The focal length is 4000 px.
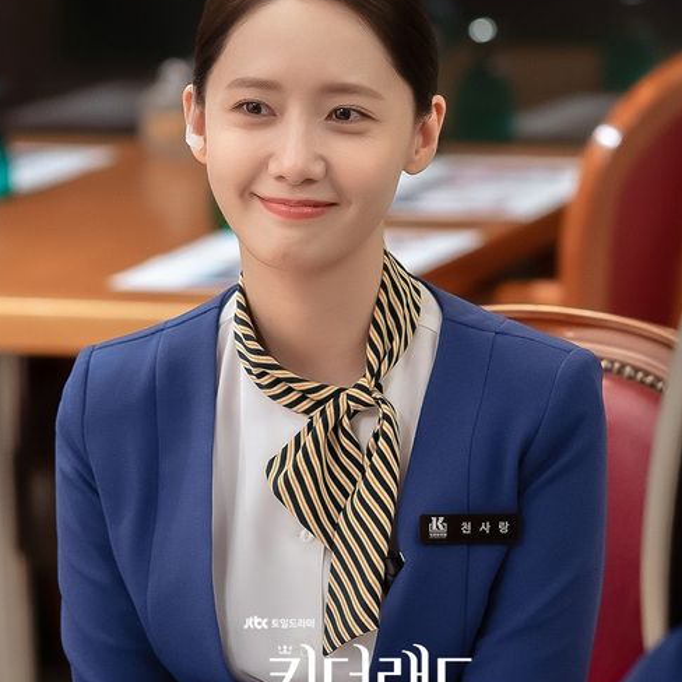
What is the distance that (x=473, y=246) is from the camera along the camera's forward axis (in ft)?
17.4

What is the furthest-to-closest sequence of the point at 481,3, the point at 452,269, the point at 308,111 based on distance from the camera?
the point at 481,3 → the point at 452,269 → the point at 308,111

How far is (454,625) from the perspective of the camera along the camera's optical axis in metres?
2.40

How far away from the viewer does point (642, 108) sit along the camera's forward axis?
17.5 ft

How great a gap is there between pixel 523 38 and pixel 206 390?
5241 mm

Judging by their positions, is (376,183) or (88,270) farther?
(88,270)

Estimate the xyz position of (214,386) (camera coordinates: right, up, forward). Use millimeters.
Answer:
(-77, -28, 2450)

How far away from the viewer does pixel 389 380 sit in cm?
245

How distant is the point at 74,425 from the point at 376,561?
10.9 inches

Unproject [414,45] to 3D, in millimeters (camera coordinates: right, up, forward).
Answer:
(43, 175, 2367)

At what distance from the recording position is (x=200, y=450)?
242 cm

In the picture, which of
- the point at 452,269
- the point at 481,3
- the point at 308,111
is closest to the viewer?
the point at 308,111

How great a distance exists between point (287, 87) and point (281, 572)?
31cm

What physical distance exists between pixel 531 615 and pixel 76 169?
4702 millimetres

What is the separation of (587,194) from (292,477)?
2951mm

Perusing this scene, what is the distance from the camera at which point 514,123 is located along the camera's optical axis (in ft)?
25.4

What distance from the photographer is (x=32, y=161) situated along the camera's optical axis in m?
7.24

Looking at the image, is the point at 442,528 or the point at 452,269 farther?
the point at 452,269

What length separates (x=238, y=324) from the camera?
7.99ft

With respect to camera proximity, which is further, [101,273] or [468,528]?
[101,273]

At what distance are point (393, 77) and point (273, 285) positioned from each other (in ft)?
0.57

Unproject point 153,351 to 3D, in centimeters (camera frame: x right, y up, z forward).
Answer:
(-12, -1, 251)

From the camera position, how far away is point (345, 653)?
7.86ft
